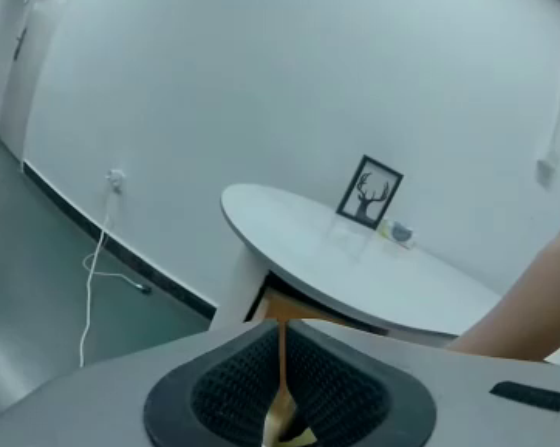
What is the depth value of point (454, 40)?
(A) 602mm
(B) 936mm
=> (A) 602mm
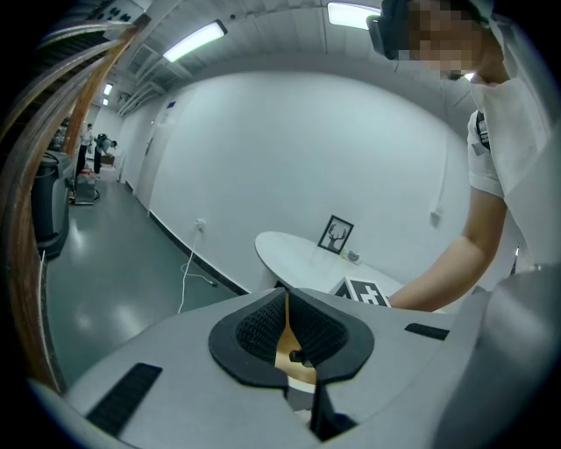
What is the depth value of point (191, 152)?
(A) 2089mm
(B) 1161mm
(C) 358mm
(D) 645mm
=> (B) 1161mm
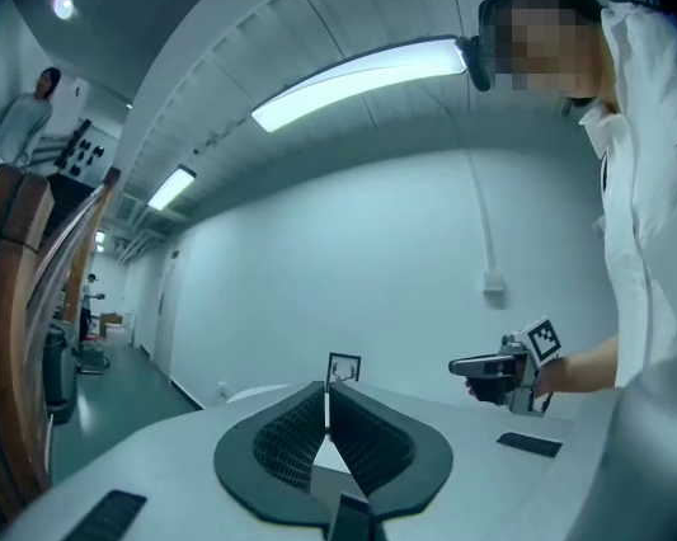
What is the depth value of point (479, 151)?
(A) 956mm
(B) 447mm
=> (A) 956mm
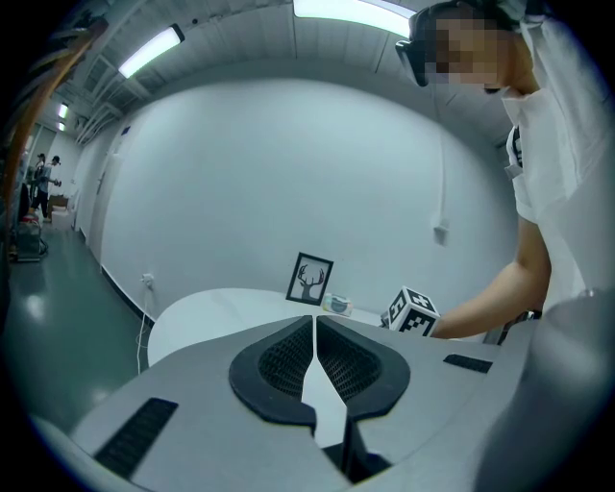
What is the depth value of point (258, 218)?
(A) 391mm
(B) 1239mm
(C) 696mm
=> (C) 696mm
